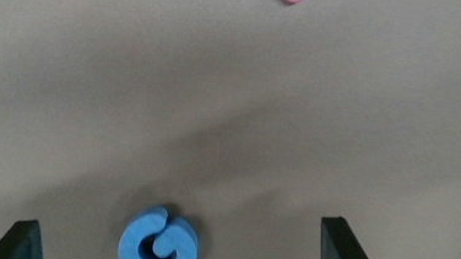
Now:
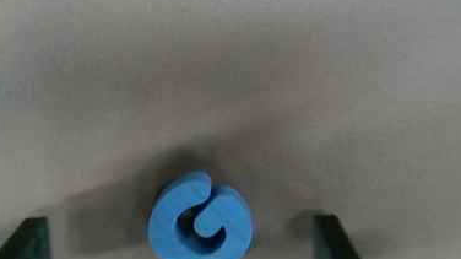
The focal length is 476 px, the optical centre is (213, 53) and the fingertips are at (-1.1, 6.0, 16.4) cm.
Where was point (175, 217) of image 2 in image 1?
[138, 241]
